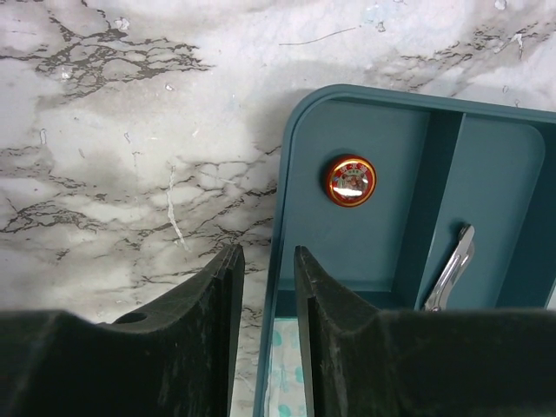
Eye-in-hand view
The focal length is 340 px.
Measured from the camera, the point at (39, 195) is 15 cm away.
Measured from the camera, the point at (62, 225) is 16 cm away.
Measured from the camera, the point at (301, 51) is 15 cm away.
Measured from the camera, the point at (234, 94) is 15 cm away.
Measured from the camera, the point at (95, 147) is 15 cm away.
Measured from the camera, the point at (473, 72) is 17 cm away.
